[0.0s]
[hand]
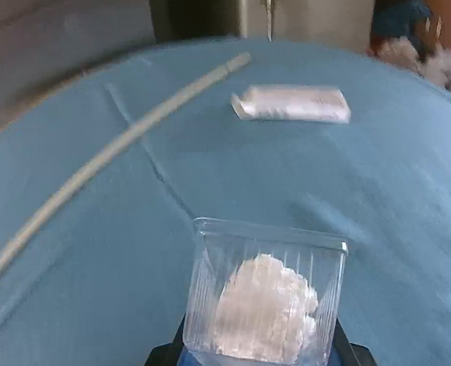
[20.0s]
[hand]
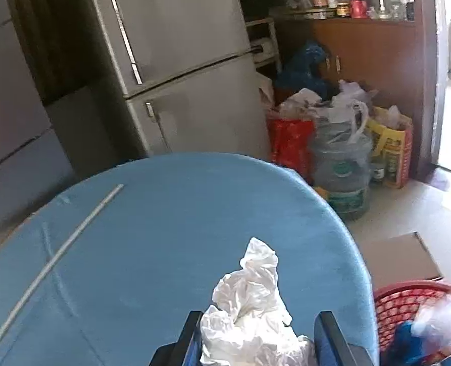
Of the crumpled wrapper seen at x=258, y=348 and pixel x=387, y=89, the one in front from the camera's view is the crumpled wrapper seen at x=258, y=348.
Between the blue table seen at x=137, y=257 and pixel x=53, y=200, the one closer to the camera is the blue table seen at x=137, y=257.
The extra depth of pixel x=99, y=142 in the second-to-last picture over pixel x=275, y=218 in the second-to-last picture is 10.0 centimetres.
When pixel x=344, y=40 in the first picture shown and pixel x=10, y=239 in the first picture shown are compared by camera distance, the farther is pixel x=344, y=40 in the first picture shown.
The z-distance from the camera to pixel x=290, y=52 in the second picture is 157.6 centimetres.
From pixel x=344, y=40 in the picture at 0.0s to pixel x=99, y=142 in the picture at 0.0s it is 86.9 centimetres.
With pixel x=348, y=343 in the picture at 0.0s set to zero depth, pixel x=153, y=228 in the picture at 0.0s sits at 13.2 centimetres.
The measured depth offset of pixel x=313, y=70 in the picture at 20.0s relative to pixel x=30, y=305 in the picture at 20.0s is 106.8 centimetres.
